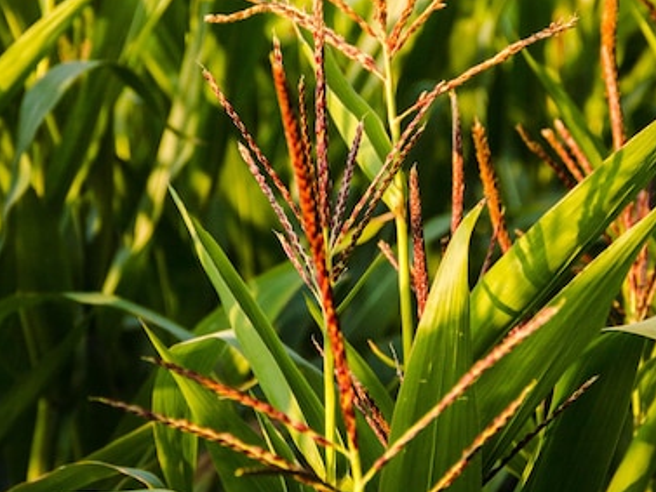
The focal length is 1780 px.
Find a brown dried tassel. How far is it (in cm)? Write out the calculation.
Location: (317, 246)
Edge pixels: (275, 40), (355, 447)
Apparent size = √((355 − 275)² + (447 − 40)²) = 415 px
Real size ≈ 24.5 cm
Depth = focal length × real size / apparent size = 1780 × 24.5 / 415 = 105.1 cm
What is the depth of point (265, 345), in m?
1.327
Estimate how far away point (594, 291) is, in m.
1.286
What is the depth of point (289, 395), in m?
1.287
